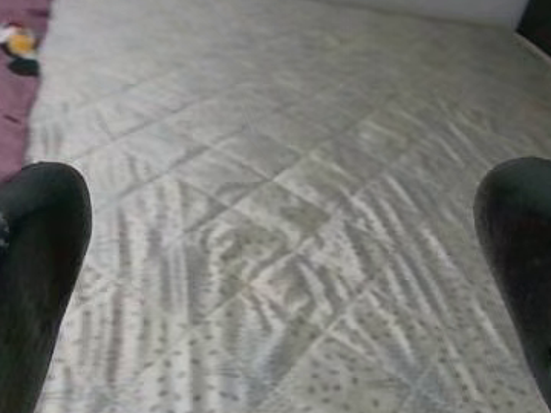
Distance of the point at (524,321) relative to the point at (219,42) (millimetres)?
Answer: 1088 millimetres
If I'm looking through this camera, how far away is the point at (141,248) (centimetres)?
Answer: 65.2 centimetres
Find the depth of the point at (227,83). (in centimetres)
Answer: 99.9 centimetres
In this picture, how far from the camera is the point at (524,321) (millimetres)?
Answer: 93 millimetres
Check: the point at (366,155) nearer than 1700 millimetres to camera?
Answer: yep
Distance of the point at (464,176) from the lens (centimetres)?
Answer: 94.8 centimetres
